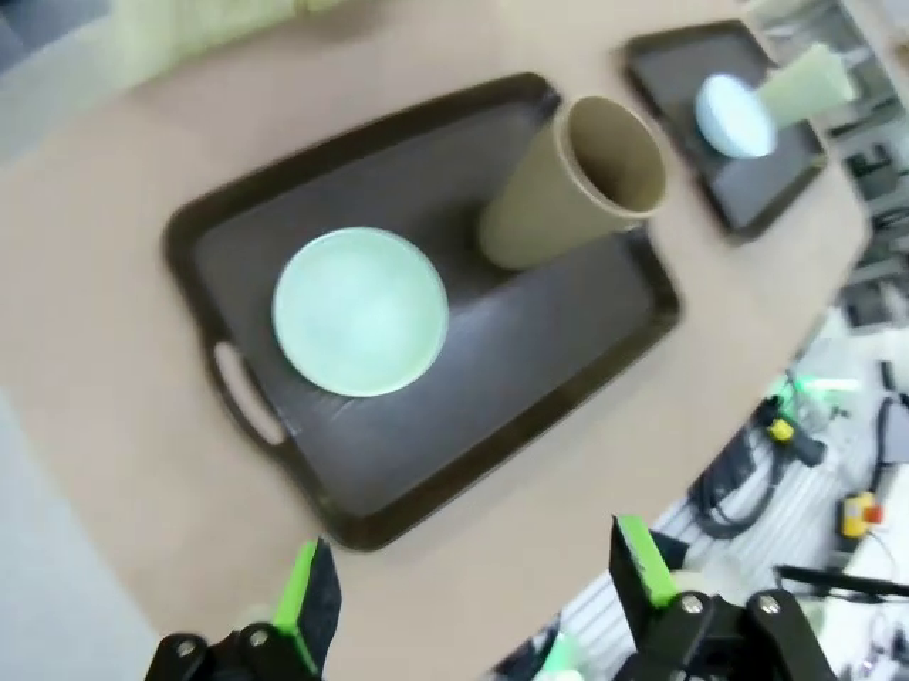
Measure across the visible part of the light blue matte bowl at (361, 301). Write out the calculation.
Physical size ≈ 12.8 cm
Opposite edges: (360, 227), (360, 396)
Size in pixels = 396 - 227 = 169 px
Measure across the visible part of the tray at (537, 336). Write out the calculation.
Physical size ≈ 29.9 cm
Opposite edges: (320, 144), (522, 445)
Size in pixels = √((522 - 320)² + (445 - 144)²) = 362 px
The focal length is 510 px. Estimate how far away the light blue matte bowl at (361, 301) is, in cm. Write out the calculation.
Depth = focal length · physical size / size in pixels = 510 · 12.8 / 169 = 38.6 cm
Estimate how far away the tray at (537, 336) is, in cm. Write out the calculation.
Depth = focal length · physical size / size in pixels = 510 · 29.9 / 362 = 42.1 cm
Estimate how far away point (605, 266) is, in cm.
50.5
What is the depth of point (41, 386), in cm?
28.7
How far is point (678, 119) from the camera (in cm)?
54.7
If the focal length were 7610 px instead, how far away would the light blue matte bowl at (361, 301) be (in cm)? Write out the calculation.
Depth = focal length · physical size / size in pixels = 7610 · 12.8 / 169 = 576.4 cm
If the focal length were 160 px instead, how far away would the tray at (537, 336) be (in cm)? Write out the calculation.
Depth = focal length · physical size / size in pixels = 160 · 29.9 / 362 = 13.2 cm
